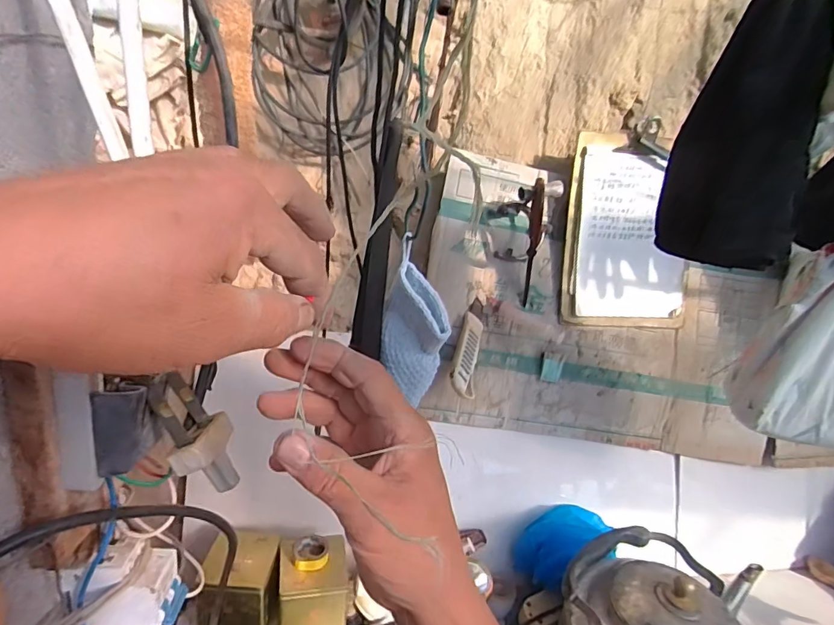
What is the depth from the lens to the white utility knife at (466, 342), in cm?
72.6
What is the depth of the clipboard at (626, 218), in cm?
77.6
